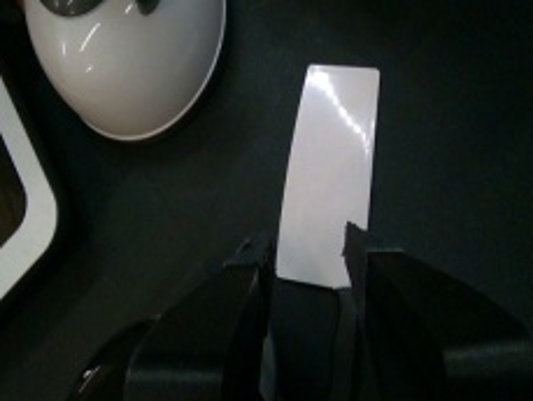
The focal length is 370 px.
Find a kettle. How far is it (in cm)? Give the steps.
Pixel: (124, 5)
Endpoints: (29, 22), (224, 22)
Span in the image = 224 − 29 = 195 px
Real span ≈ 10.5 cm
Depth = focal length × real span ÷ span in the image = 370 × 10.5 ÷ 195 = 19.9 cm
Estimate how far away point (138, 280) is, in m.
0.228
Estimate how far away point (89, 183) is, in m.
0.240
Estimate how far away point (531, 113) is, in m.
0.207
